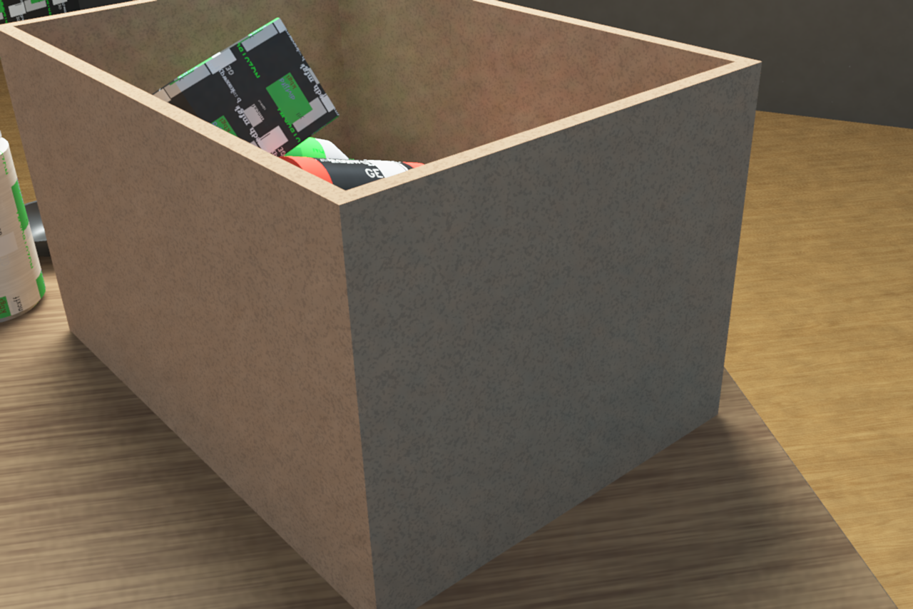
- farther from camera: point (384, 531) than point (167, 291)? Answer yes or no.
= No.
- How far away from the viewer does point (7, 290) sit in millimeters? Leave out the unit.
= 727
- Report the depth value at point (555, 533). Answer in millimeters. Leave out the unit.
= 526
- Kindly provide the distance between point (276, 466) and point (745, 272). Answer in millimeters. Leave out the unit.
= 2132
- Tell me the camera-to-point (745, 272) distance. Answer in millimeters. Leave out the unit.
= 2467
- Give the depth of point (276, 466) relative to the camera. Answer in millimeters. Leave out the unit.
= 500
